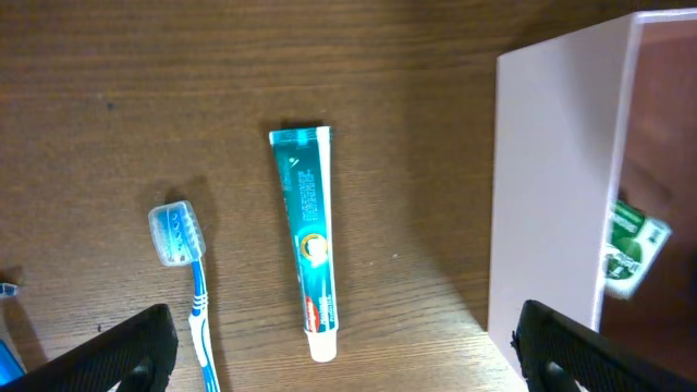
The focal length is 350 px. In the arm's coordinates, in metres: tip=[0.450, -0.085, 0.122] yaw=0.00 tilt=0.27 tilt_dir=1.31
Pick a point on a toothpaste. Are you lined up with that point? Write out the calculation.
Toothpaste: pixel (308, 235)
Spot straight below the gripper: (334, 208)
Error right in the image ~ -0.015 m
Error up in the image ~ -0.012 m
Image right, in the arm's axes = (cos(yaw), sin(yaw)) = (cos(0.00), sin(0.00)) = (1.000, 0.000)
Image up, in the arm's axes = (-sin(yaw), cos(yaw)) = (0.000, 1.000)
Move = error right * image right + error up * image up = -0.015 * (1.000, 0.000) + (-0.012) * (0.000, 1.000) = (-0.015, -0.012) m
Target = tip + move = (0.450, -0.085) + (-0.015, -0.012) = (0.435, -0.097) m
Distance to move = sqrt((-0.015)**2 + (-0.012)**2) = 0.019 m
Lined up (within 0.02 m)? 0.019 < 0.02, so yes
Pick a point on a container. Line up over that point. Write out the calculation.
Container: pixel (550, 186)
Spot straight below the gripper: (334, 208)
Error right in the image ~ 0.102 m
Error up in the image ~ 0.024 m
Image right, in the arm's axes = (cos(yaw), sin(yaw)) = (cos(0.00), sin(0.00)) = (1.000, 0.000)
Image up, in the arm's axes = (-sin(yaw), cos(yaw)) = (0.000, 1.000)
Move = error right * image right + error up * image up = 0.102 * (1.000, 0.000) + 0.024 * (0.000, 1.000) = (0.102, 0.024) m
Target = tip + move = (0.450, -0.085) + (0.102, 0.024) = (0.552, -0.061) m
Distance to move = sqrt(0.102**2 + 0.024**2) = 0.105 m
Lined up to begin with (within 0.02 m)? 0.105 >= 0.02, so no
